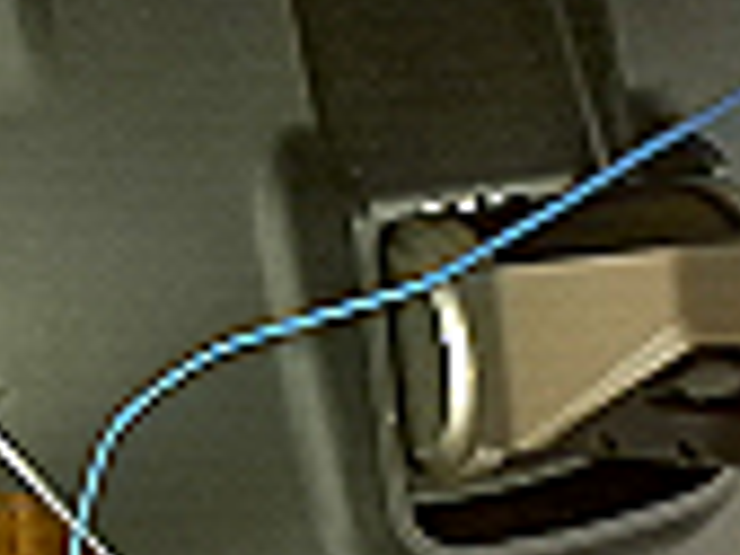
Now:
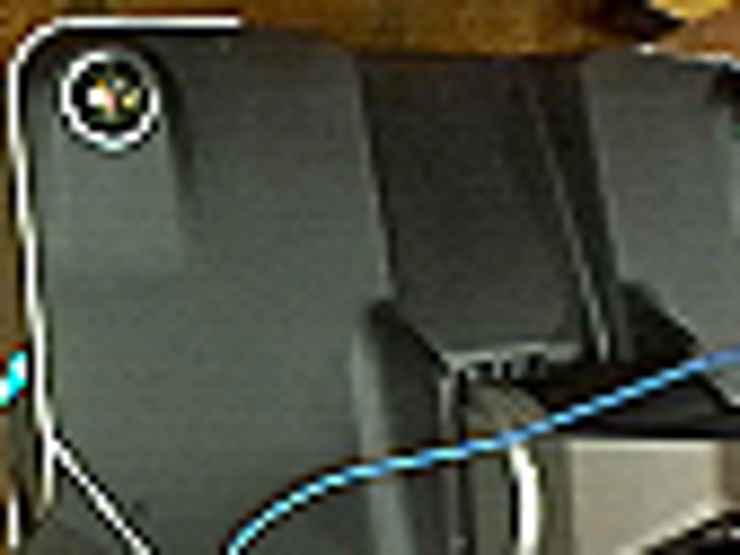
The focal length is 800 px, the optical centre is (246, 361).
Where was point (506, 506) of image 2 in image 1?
[435, 364]
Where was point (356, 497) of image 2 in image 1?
[261, 366]
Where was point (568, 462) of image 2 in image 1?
[497, 299]
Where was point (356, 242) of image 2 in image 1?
[261, 55]
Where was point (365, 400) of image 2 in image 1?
[275, 252]
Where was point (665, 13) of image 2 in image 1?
out of view
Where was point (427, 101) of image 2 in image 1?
out of view
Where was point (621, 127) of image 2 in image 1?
out of view
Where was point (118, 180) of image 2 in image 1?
out of view
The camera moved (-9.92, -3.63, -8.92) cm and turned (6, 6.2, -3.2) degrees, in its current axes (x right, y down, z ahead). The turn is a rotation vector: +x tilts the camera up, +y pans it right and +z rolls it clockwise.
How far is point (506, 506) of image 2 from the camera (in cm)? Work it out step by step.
Match in image 1: (435, 364)
Lens distortion: small
Corrected for the turn = (435, 364) rotated by (-6, -6.2, 3.2) degrees = (344, 455)
Shift in x = 344 - 506 = -162 px
Pixels from centre = 344 - 246 = 98 px
Depth = (focal length * move right - pixels from centre * move ahead) / shift = (800 * (-9.92) - 98 * (-8.92)) / (-162) = (-7936 - (-874.16)) / (-162) = -7061.84 / (-162) = 43.6 cm
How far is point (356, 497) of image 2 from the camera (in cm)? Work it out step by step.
Match in image 1: (261, 366)
Lens distortion: small
Corrected for the turn = (261, 366) rotated by (-6, -6.2, 3.2) degrees = (171, 449)
Shift in x = 171 - 356 = -185 px
Pixels from centre = 171 - 246 = -75 px
Depth = (focal length * move right - pixels from centre * move ahead) / shift = (800 * (-9.92) - (-75) * (-8.92)) / (-185) = (-7936 - 669) / (-185) = -8605 / (-185) = 46.5 cm
